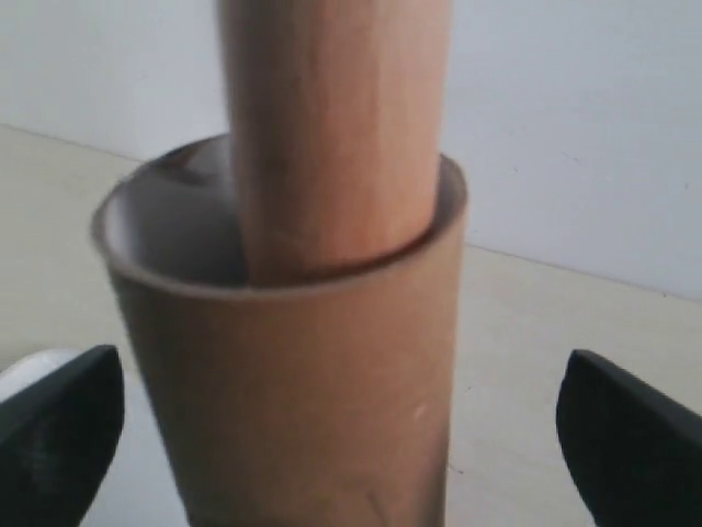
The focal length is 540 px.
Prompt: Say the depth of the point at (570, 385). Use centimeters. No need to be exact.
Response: 12cm

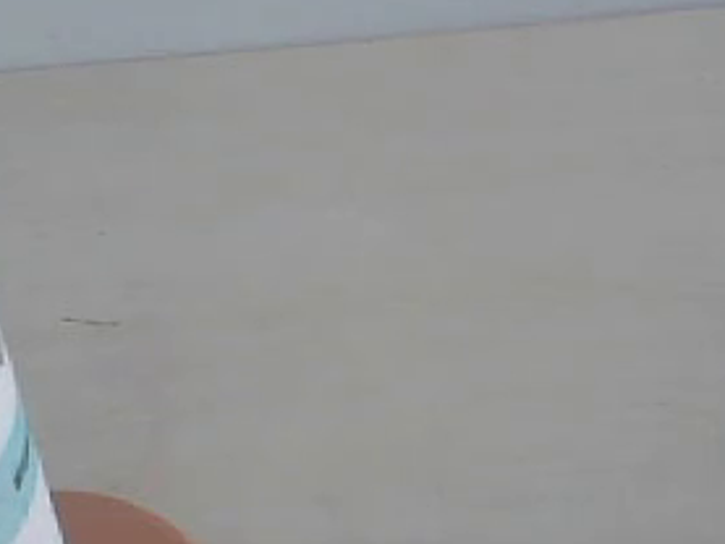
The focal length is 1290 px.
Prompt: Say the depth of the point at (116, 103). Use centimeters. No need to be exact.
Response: 62cm

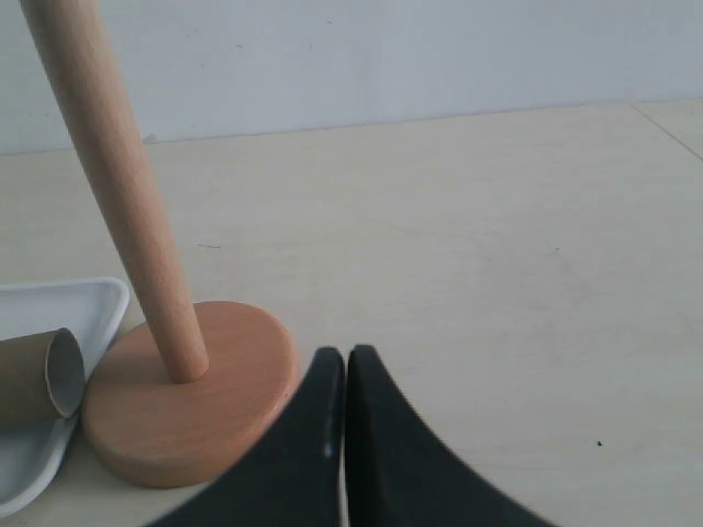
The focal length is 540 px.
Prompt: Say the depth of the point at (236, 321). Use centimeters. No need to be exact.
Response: 36cm

